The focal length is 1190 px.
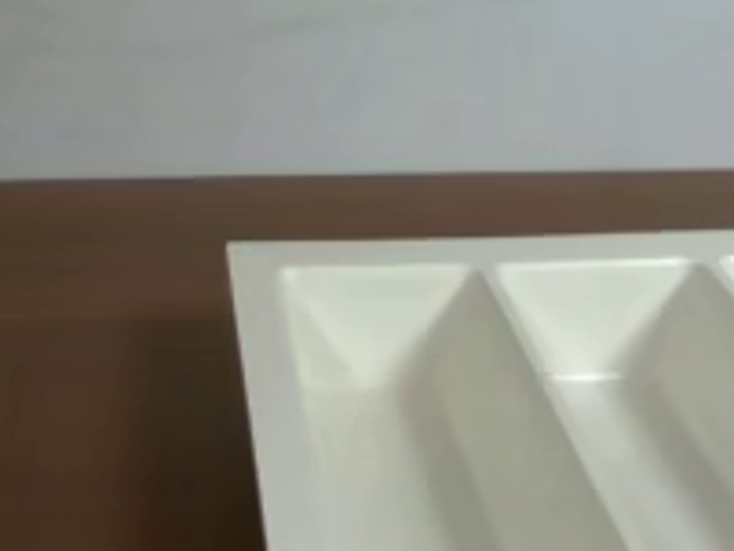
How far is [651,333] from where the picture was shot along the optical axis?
0.463m

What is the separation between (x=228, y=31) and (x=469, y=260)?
211 millimetres

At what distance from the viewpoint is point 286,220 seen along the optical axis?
0.578m

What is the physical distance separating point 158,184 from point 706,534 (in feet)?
1.076

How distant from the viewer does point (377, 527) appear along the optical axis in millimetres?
383

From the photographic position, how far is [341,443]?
1.384 feet

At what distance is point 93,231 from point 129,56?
0.094 m

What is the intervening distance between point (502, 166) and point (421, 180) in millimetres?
45

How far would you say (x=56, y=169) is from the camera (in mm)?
602

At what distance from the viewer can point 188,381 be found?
0.447 metres

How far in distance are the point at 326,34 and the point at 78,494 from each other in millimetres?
298

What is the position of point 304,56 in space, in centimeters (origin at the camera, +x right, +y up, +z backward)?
(-3.3, 10.9, -60.1)

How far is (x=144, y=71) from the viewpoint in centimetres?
59.0

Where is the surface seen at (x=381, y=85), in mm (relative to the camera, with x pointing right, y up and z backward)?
(5, 95, -613)

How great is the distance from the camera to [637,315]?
0.459 metres

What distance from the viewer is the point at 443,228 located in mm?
580

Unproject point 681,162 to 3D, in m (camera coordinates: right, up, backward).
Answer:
(0.162, 0.059, -0.656)
